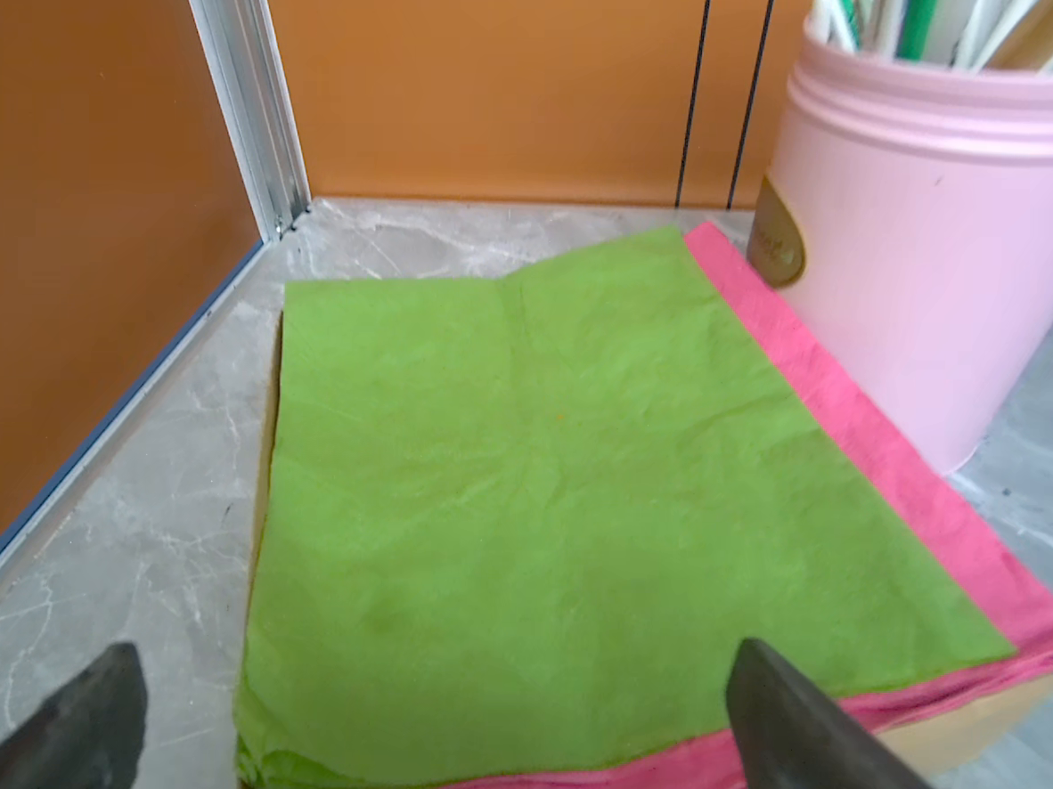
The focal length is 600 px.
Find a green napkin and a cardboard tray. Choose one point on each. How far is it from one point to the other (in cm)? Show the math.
Green napkin: pixel (563, 493), depth ≈ 20.9 cm
Cardboard tray: pixel (950, 738), depth ≈ 15.4 cm
Difference across the image ≈ 9.9 cm
Depth difference = 20.9 - 15.4 = 5.5 cm
Total distance = sqrt(difference across the image^2 + depth difference^2) = sqrt(9.9^2 + 5.5^2) = 11.3 cm
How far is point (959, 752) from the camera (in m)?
0.168
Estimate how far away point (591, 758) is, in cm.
15.3
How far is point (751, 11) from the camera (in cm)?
38.9
